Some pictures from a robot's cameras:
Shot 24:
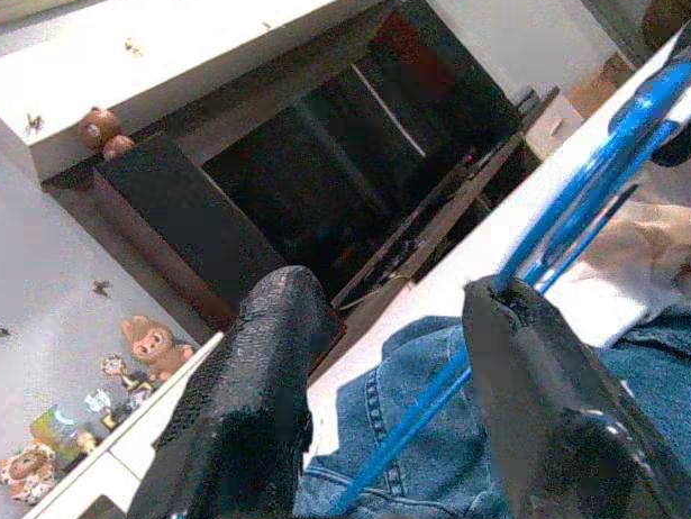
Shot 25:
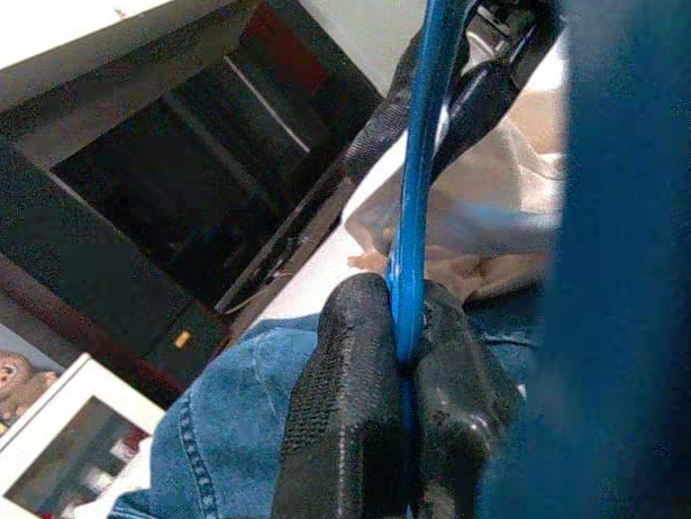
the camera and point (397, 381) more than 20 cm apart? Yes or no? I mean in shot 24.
Yes.
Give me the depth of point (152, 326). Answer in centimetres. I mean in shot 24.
149.0 cm.
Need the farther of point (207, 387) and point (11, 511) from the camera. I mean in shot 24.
Point (11, 511).
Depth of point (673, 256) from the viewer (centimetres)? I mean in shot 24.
27.9 cm.
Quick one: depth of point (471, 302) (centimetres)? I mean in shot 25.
24.6 cm.
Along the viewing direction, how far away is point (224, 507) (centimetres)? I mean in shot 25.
22.7 cm.
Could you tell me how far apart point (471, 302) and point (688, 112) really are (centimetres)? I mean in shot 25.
20.3 cm.
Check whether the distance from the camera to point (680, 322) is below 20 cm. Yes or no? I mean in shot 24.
No.
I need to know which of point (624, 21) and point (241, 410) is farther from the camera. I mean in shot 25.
Point (241, 410).
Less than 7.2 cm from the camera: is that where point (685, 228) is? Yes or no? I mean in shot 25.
Yes.
